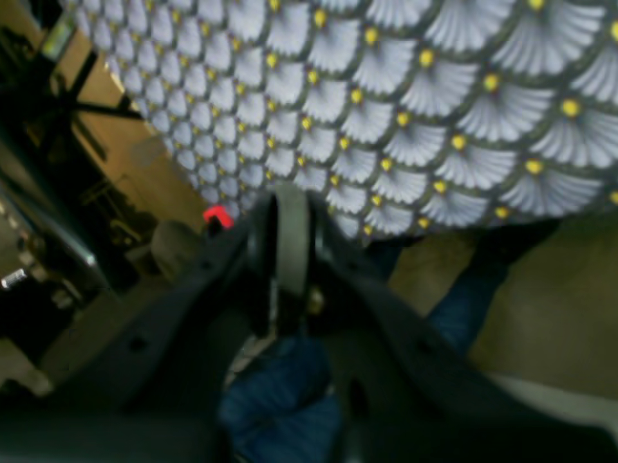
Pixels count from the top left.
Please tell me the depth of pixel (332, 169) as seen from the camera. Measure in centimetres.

22.2

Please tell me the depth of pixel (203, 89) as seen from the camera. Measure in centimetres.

25.5

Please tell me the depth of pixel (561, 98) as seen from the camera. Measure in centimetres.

12.9

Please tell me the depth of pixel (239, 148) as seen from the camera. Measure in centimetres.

27.1

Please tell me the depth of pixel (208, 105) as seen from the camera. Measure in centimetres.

26.3

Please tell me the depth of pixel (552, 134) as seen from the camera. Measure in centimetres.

13.9

